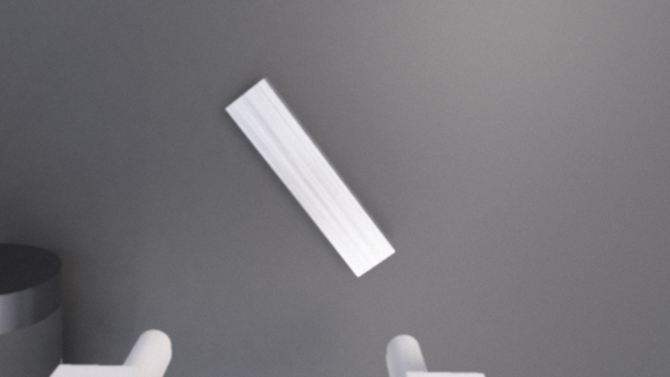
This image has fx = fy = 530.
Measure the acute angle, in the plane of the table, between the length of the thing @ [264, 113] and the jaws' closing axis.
about 52 degrees
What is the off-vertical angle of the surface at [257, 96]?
about 90 degrees
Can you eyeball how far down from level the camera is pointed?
about 75 degrees
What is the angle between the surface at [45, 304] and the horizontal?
about 77 degrees
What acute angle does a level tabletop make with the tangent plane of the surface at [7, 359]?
about 40 degrees
